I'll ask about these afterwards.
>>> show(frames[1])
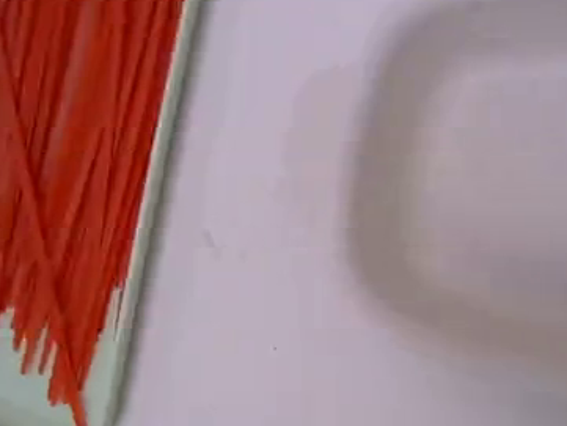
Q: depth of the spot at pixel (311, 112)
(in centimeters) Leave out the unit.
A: 29.4
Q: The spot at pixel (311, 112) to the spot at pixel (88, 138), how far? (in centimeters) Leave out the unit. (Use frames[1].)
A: 12.3
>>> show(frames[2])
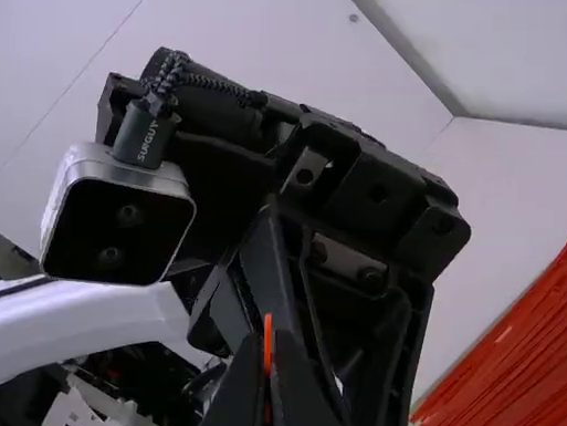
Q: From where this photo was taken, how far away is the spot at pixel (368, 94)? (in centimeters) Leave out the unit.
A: 86.7
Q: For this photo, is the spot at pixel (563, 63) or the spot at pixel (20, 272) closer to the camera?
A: spot at pixel (563, 63)
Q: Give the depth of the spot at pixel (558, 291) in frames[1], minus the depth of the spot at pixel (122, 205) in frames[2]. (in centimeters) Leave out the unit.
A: 10.3
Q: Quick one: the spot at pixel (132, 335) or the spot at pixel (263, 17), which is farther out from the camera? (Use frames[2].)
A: spot at pixel (263, 17)
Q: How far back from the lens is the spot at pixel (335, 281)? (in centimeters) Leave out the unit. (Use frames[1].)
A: 27.9
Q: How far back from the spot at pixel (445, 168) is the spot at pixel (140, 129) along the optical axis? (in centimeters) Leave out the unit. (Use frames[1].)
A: 6.9
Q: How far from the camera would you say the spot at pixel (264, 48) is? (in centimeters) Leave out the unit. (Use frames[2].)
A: 79.4
